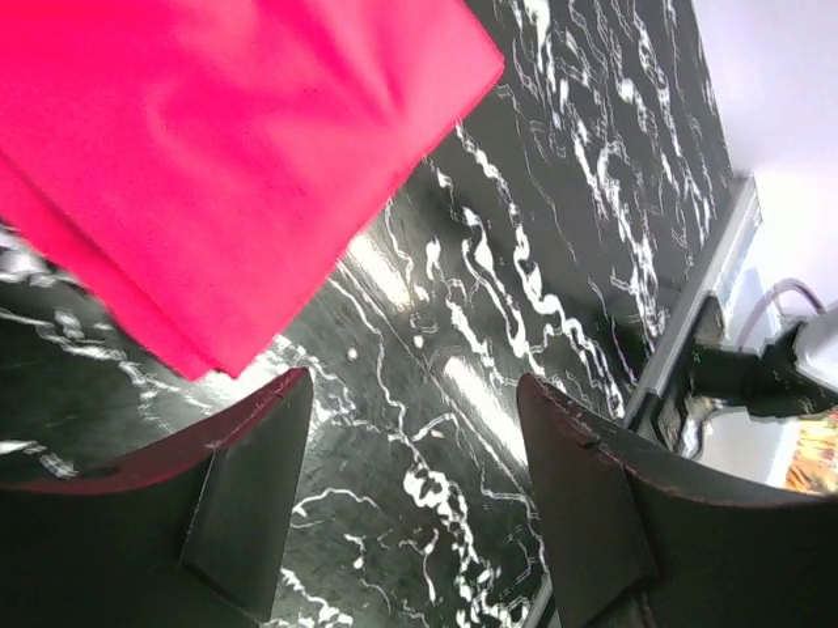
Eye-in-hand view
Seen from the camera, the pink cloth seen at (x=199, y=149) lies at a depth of 200 millimetres.
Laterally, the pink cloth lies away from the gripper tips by 86 millimetres to the left.
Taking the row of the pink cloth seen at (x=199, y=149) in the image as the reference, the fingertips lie below it.
